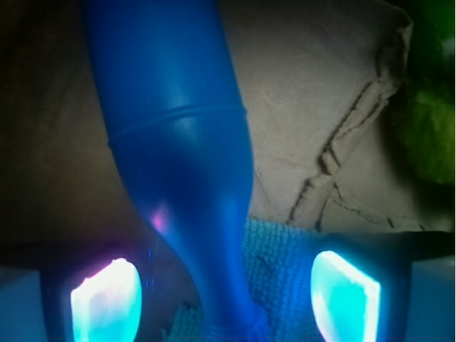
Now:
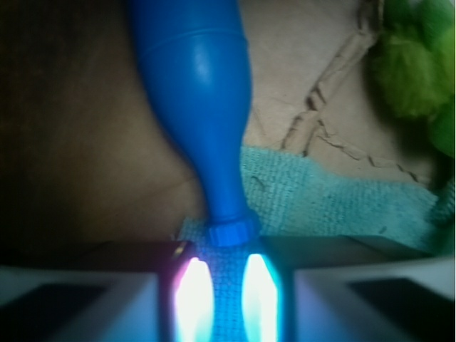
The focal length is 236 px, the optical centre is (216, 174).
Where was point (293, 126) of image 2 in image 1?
[303, 193]
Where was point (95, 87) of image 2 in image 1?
[68, 152]
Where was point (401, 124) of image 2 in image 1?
[422, 178]
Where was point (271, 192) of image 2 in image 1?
[280, 279]
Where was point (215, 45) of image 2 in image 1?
[208, 120]
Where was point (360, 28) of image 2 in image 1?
[379, 76]
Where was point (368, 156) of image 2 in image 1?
[388, 218]
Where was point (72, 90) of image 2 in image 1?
[42, 157]
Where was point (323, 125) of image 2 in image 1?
[337, 188]
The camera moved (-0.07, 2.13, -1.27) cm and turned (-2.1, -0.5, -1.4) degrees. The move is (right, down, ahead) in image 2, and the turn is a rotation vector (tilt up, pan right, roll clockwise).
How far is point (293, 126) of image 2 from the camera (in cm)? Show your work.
Same point in image 1: (303, 193)
Lens distortion: small
Corrected for the turn = (303, 193) rotated by (2.1, 0.5, 1.4) degrees = (305, 187)
Shift in y = 187 - 126 = 61 px
Pixels from centre = 187 - 174 = 13 px
Depth = (focal length · move down - pixels from centre · move ahead) / shift = (236 · 2.13 - 13 · (-1.27)) / 61 = (502.68 - (-16.51)) / 61 = 519.19 / 61 = 8.5 cm
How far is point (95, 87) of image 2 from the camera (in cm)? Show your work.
Same point in image 1: (68, 152)
Lens distortion: too large to triangulate
Depth ≈ 8.4 cm
